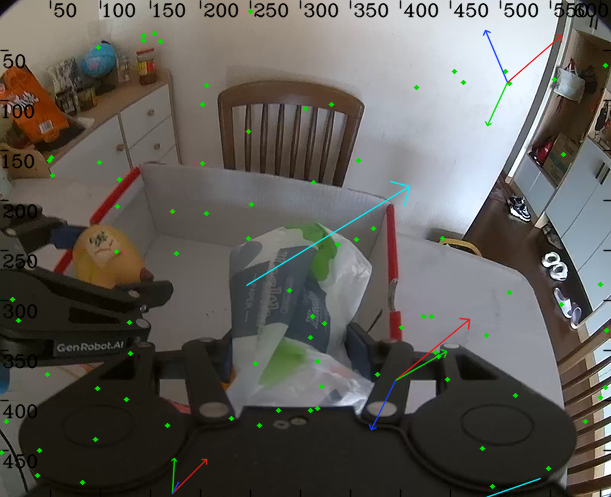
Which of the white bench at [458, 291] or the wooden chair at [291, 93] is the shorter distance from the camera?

The white bench.

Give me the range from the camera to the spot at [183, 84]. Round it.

83 cm.

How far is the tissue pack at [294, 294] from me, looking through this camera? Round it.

11 cm.

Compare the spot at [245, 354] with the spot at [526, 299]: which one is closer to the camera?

The spot at [245, 354].

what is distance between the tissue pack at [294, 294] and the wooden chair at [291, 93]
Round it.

83 cm.

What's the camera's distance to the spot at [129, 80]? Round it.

79 cm.

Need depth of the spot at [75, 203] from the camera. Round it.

39 cm.

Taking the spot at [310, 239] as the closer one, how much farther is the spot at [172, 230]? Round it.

18 cm.

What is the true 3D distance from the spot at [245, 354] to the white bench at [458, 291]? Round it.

33 cm.

